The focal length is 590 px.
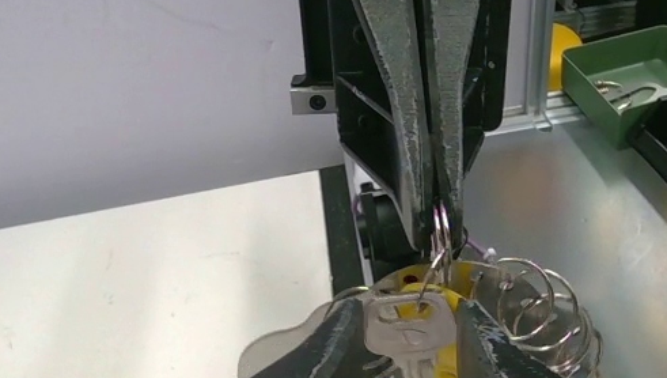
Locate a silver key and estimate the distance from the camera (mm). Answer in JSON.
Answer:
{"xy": [412, 347], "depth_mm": 158}

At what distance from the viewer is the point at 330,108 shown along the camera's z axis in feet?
0.738

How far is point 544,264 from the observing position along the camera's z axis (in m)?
0.641

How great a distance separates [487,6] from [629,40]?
0.826 meters

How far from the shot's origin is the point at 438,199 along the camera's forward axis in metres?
0.153

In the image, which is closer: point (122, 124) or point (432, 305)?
point (432, 305)

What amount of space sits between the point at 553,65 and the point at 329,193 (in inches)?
16.89

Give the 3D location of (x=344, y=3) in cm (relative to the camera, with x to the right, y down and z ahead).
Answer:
(0.4, -6.0, 19.8)

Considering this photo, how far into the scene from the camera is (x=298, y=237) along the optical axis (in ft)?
2.446

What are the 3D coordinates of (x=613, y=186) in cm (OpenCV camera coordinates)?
(35.8, -0.4, 71.5)

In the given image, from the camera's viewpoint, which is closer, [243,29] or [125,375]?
[125,375]

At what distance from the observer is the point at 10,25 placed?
76.6 cm

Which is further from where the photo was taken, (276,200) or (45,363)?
(276,200)

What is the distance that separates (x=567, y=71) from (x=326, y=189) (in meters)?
0.403

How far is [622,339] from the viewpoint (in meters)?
0.546

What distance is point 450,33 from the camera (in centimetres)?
16.1

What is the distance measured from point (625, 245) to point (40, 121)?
0.757 metres

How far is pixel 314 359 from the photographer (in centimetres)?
10.1

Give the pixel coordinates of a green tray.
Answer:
(613,99)
